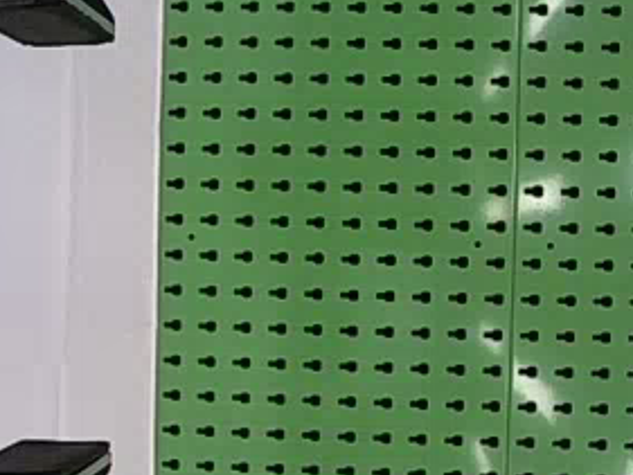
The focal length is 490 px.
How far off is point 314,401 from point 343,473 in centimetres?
10.9

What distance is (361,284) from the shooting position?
67.4 centimetres

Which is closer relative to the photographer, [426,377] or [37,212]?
[37,212]

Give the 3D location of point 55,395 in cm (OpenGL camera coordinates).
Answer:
(-25.6, -15.6, -50.0)

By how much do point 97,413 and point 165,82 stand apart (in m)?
0.440

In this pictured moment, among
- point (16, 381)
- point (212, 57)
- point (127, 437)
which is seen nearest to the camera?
point (16, 381)

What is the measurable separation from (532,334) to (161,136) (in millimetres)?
587

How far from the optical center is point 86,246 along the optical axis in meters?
0.544

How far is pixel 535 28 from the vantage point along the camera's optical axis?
0.647 m

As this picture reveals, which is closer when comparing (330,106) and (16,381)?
(16,381)

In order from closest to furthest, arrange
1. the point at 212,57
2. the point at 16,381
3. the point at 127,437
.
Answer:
the point at 16,381 < the point at 127,437 < the point at 212,57

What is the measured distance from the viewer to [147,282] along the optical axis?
0.680m

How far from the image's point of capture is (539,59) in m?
0.646

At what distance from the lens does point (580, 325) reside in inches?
25.24

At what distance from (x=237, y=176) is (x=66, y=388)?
1.084ft

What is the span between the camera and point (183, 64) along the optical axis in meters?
0.701

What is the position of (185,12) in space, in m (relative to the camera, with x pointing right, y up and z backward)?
(-0.181, 0.316, -0.701)

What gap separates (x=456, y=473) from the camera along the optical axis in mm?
664

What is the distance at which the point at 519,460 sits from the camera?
0.650m

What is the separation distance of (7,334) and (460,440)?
1.818ft

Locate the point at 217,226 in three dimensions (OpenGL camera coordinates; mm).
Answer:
(-136, 16, -694)

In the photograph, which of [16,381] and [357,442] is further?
[357,442]

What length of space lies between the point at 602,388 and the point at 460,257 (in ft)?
0.885
